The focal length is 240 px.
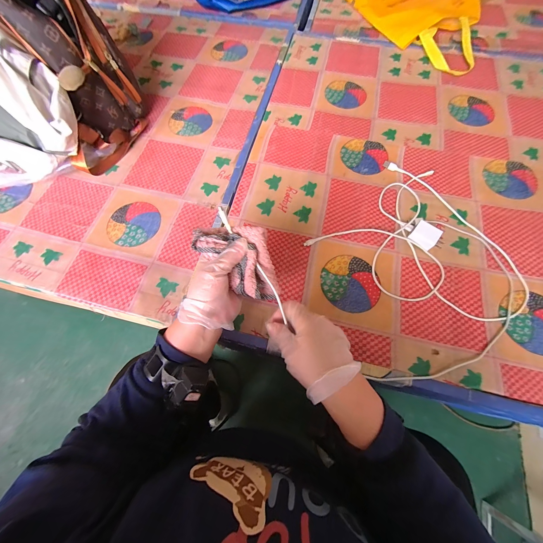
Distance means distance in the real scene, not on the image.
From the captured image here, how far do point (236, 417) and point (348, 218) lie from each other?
71.1 cm

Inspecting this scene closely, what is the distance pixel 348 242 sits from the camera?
47.0 cm

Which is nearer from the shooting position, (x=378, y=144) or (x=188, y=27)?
(x=378, y=144)

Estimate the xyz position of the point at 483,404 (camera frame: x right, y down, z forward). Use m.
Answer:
(0.327, 0.205, 0.365)

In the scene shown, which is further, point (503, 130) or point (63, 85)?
point (503, 130)

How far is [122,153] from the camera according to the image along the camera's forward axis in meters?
0.56

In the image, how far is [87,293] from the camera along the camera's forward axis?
439mm

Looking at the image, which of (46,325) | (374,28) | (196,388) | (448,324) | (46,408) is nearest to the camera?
(196,388)

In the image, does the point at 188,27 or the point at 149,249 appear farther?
the point at 188,27

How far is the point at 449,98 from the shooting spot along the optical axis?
24.19 inches

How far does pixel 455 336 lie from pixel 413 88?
2.121ft

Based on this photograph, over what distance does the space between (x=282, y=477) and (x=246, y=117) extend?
0.72 meters

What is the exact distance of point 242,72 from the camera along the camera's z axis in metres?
0.68

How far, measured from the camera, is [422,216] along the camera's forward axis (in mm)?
489

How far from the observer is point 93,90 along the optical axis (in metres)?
0.48

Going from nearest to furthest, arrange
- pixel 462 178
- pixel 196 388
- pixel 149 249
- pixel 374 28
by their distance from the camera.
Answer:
pixel 196 388 < pixel 149 249 < pixel 462 178 < pixel 374 28

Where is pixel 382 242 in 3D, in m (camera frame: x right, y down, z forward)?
(0.220, -0.057, 0.466)

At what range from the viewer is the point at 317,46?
707 millimetres

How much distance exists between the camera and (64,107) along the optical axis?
43.4 centimetres

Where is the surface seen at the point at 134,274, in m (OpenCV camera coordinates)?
(-0.263, 0.006, 0.453)

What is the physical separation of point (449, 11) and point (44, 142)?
106.4 cm

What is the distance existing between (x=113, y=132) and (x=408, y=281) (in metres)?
0.72

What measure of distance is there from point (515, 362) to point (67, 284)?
0.79 metres
